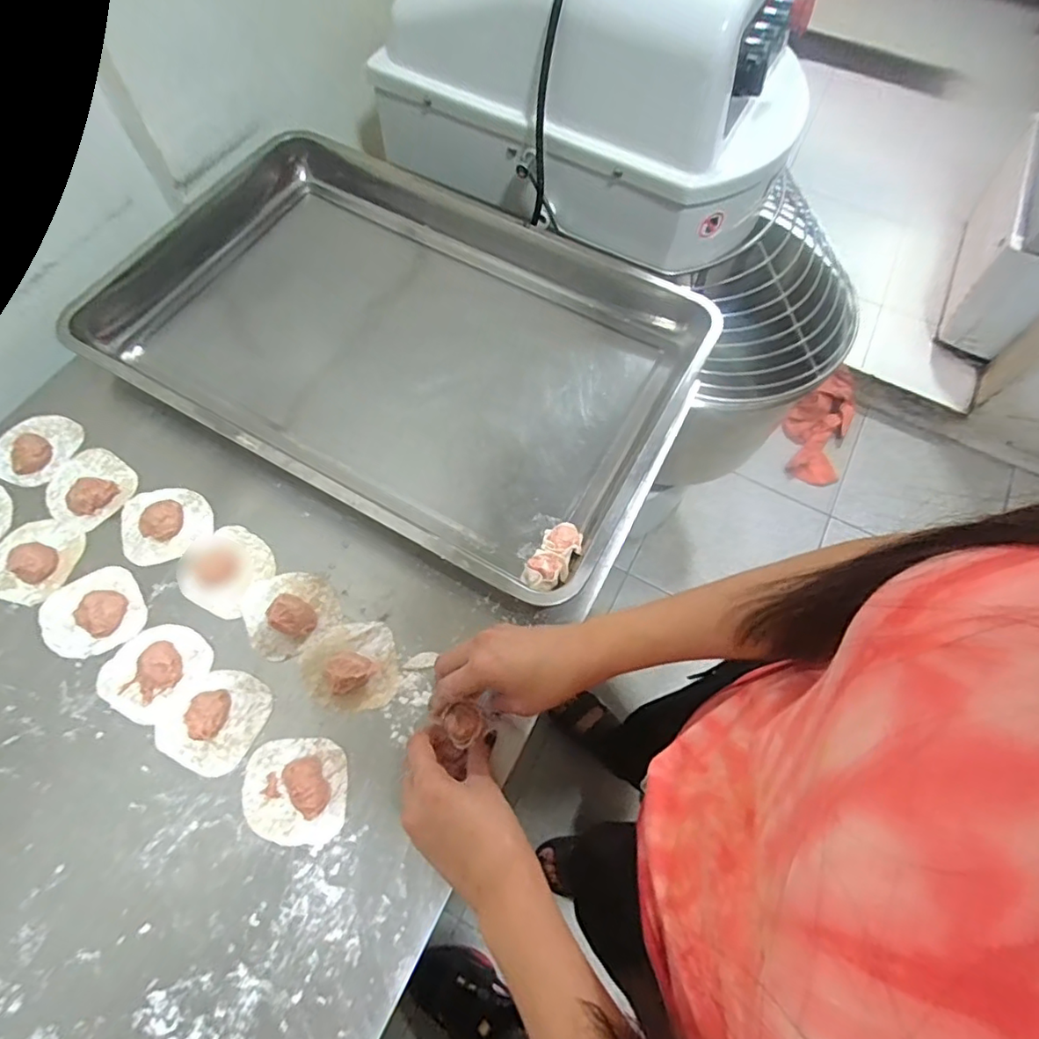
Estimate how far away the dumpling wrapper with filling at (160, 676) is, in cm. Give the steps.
Endpoints: (113, 710), (195, 631)
True size ~ 9.4 cm
Size in the image = sqrt((195 - 113)**2 + (710 - 631)**2) = 114 px
Focal length ~ 570 px
Distance from the camera = focal length * true size / size in the image = 570 * 9.4 / 114 = 47.0 cm
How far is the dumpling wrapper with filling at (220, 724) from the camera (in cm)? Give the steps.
Endpoints: (247, 673), (184, 768)
True size ~ 9.1 cm
Size in the image = sqrt((247 - 184)**2 + (768 - 673)**2) = 114 px
Distance from the camera = focal length * true size / size in the image = 570 * 9.1 / 114 = 45.5 cm
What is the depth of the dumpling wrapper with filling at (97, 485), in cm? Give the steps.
Endpoints: (56, 520), (119, 458)
True size ~ 8.4 cm
Size in the image = sqrt((119 - 56)**2 + (520 - 458)**2) = 88 px
Distance from the camera = focal length * true size / size in the image = 570 * 8.4 / 88 = 54.4 cm
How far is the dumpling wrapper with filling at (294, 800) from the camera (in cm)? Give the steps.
Endpoints: (294, 738), (294, 848)
True size ~ 8.4 cm
Size in the image = 848 - 738 = 110 px
Distance from the camera = focal length * true size / size in the image = 570 * 8.4 / 110 = 43.5 cm
